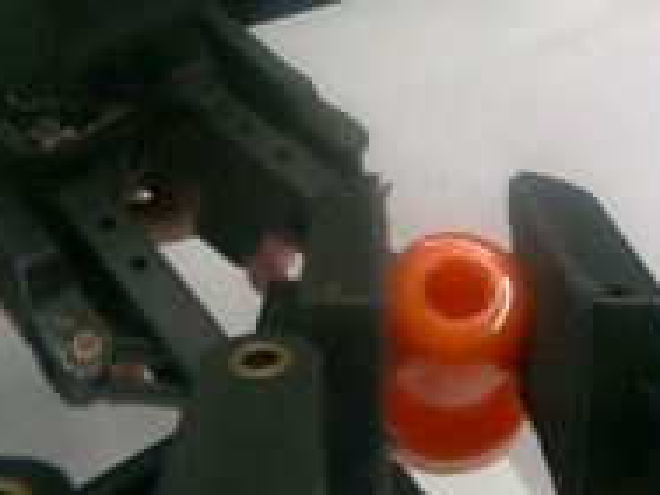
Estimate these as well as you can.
The depth of point <510, 331> is 8.8 centimetres.
The vector from the small orange bottle @ <451, 345> to point <117, 254> has a length of 7.8 centimetres.
In the comparison between point <33, 54> and point <595, 384>, the closer to the camera is point <595, 384>.
The range from the camera to the small orange bottle @ <451, 345> is 8.7 centimetres.
From the viewpoint of this photo, point <640, 328> is 7.0 centimetres away.
